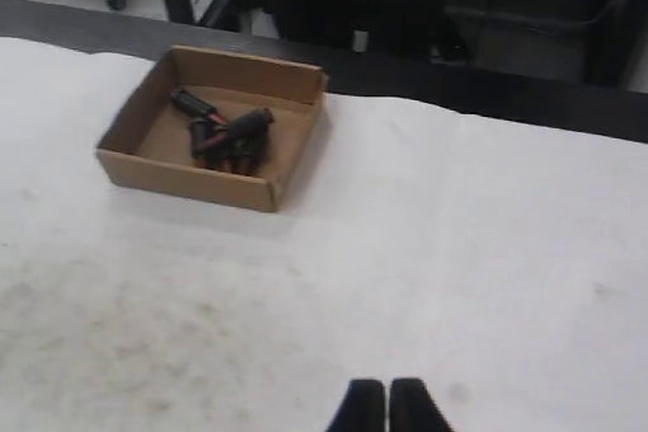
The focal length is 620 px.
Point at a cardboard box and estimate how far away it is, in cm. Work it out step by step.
Pixel: (275, 88)
Edge pixels: (122, 108), (305, 141)
Span in the image = sqrt((305 - 122)^2 + (141 - 108)^2) = 186 px
True span: about 17.0 cm
Depth = focal length * true span / span in the image = 620 * 17.0 / 186 = 56.7 cm
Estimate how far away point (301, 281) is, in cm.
50.2
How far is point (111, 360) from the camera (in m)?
0.455
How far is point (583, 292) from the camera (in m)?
0.502
